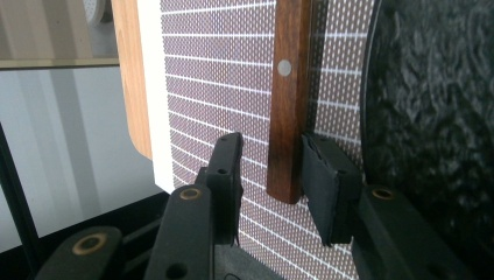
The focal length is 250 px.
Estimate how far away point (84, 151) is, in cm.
106.3
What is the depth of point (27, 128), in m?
0.924
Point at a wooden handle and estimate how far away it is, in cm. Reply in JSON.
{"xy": [293, 27], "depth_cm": 9.1}
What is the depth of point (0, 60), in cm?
85.4
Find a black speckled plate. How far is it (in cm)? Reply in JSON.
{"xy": [428, 106], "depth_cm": 6.2}
